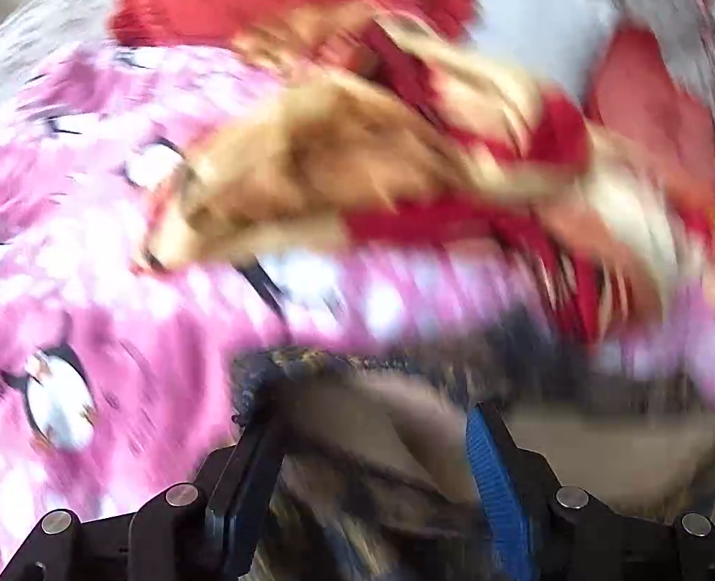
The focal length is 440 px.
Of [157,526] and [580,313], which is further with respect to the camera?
[580,313]

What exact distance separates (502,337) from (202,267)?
0.432 feet

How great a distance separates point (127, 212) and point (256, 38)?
0.813 ft

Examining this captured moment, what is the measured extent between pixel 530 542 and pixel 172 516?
0.064 meters

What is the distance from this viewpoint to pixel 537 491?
0.076 meters

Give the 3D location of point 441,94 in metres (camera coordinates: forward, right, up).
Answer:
(0.232, 0.047, 0.113)

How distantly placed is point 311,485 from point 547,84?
235 mm

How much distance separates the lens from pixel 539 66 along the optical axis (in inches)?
19.83

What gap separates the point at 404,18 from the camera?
0.968 ft

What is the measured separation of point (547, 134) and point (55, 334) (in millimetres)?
261

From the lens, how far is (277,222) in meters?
0.180

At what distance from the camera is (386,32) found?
0.282 m

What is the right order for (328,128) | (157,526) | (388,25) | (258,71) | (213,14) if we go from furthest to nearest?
(213,14), (258,71), (388,25), (328,128), (157,526)

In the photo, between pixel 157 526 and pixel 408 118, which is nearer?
pixel 157 526

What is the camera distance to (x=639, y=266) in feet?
0.753

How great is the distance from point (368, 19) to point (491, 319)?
0.248 m

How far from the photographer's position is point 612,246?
23.3 centimetres

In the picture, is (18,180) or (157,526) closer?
(157,526)

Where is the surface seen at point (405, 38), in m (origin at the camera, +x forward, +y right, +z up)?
(0.271, 0.032, 0.176)

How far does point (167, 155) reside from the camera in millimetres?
219

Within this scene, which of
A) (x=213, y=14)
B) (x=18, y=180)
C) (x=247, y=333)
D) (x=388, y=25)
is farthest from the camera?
(x=213, y=14)

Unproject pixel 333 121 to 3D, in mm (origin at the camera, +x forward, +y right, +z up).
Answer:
(199, -12, 80)

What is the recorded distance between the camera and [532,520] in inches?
2.67
